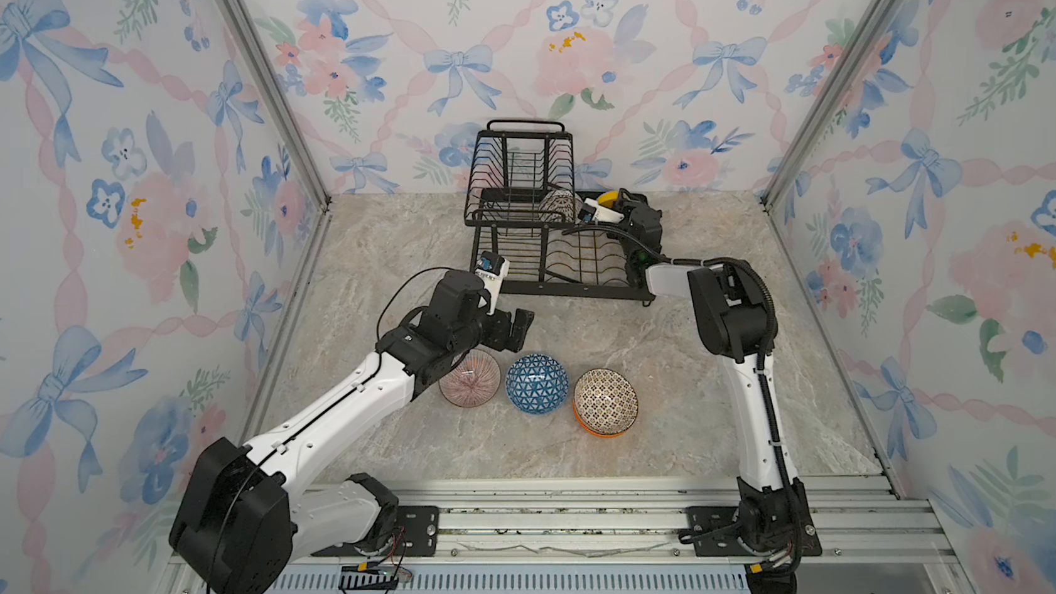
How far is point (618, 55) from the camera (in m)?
0.972
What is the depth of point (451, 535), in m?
0.760
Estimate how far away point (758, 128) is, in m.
1.105
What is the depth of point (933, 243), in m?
0.778
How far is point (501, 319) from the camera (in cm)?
71.8
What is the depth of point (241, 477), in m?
0.453
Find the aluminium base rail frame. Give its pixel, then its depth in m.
(539, 522), 0.765 m
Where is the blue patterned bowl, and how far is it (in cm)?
(537, 384), 90.5 cm
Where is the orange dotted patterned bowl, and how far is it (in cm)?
(605, 402), 86.7 cm
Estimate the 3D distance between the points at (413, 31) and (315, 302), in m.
0.611
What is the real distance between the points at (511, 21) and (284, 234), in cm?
68.9
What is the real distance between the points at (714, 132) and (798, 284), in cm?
41.4
